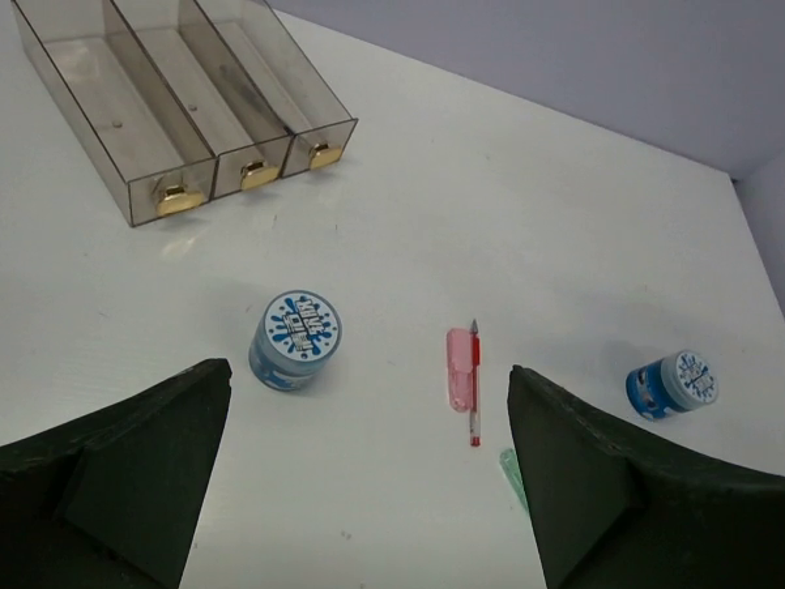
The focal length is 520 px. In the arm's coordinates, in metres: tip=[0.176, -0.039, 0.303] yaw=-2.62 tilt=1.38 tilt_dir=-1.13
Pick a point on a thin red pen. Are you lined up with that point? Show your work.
Thin red pen: pixel (474, 329)
Spot straight below the gripper: (228, 502)
Gap right in the image ≈ 0.227 m
Gap up in the image ≈ 0.189 m
Image right, in the arm's axes = (cos(yaw), sin(yaw)) = (cos(-2.62), sin(-2.62)) = (-0.867, -0.498)
Image up, in the arm's axes = (-sin(yaw), cos(yaw)) = (0.498, -0.867)
Move = gap right · image right + gap up · image up = 0.227 · (-0.867, -0.498) + 0.189 · (0.498, -0.867) = (-0.103, -0.277) m
New position = tip + move = (0.176, -0.039) + (-0.103, -0.277) = (0.073, -0.316) m
Length of the move = √((-0.103)² + (-0.277)²) = 0.296 m
Lined up (within 0.02 m)? 0.296 ≥ 0.02, so no
